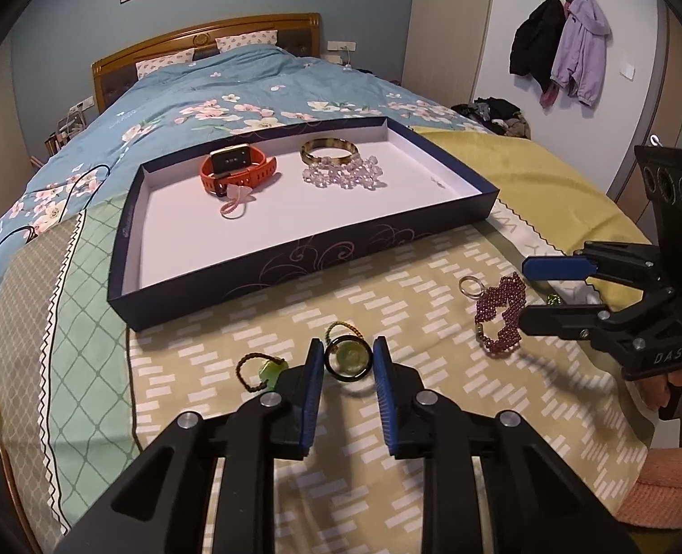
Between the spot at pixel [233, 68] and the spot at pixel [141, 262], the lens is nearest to the spot at pixel [141, 262].
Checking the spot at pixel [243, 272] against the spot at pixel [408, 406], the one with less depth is the spot at pixel [408, 406].
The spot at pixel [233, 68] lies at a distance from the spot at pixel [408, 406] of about 183 centimetres.
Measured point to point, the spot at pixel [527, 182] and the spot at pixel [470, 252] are 21 centimetres apart.
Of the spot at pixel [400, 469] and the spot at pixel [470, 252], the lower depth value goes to the spot at pixel [400, 469].
